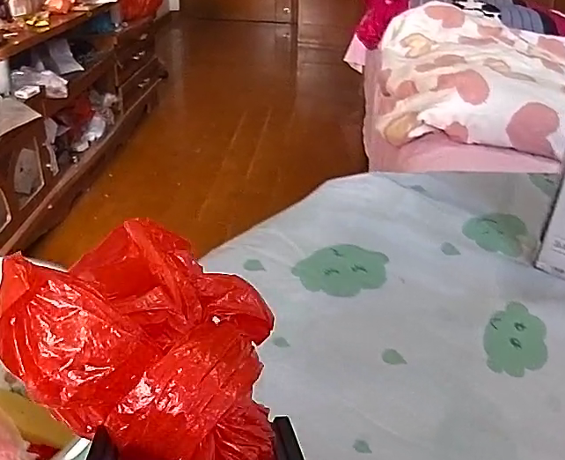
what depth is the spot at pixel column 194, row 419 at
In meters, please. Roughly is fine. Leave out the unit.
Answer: 0.10
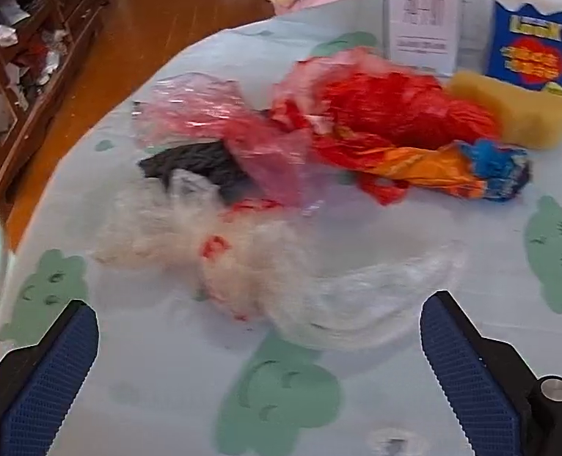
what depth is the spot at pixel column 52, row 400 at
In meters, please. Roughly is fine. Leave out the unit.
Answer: 0.08
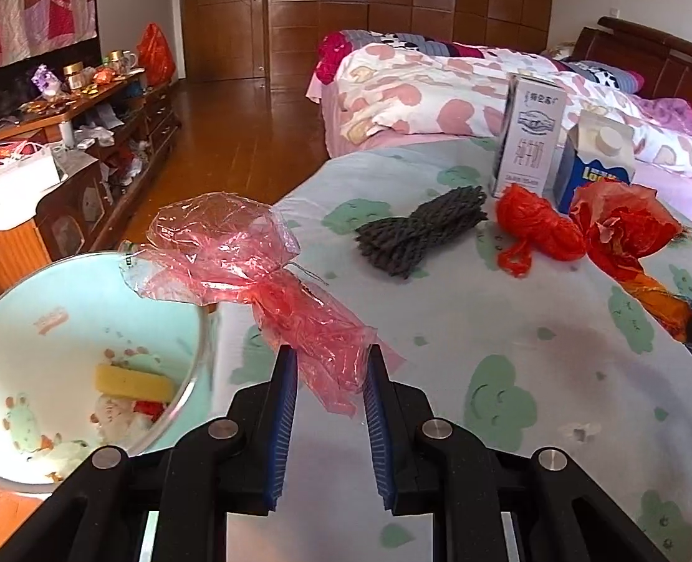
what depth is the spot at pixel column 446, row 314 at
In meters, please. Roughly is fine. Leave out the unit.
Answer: 0.25
